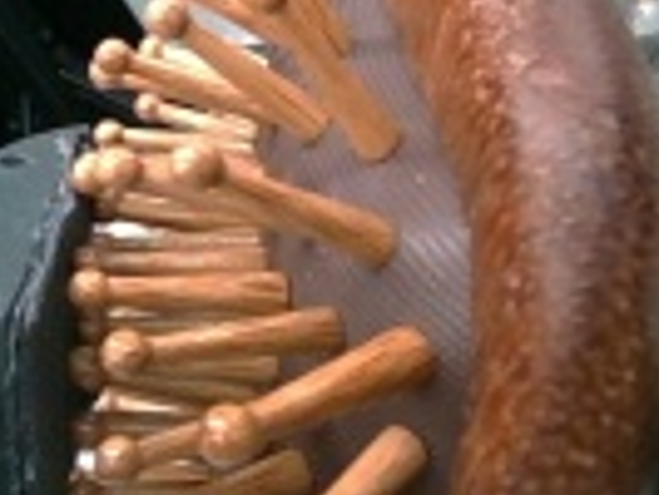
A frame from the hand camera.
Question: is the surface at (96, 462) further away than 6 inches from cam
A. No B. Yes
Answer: A. No

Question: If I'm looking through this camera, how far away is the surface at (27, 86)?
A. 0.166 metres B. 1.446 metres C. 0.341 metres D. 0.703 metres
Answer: B. 1.446 metres

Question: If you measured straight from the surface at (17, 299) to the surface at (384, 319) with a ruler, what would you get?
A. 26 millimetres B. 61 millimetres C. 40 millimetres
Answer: A. 26 millimetres

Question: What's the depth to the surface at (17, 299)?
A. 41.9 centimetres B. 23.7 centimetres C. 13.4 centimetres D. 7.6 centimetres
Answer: D. 7.6 centimetres

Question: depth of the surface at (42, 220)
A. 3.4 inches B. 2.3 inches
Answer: A. 3.4 inches

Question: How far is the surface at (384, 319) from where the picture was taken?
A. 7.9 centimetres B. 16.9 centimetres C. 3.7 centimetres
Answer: A. 7.9 centimetres

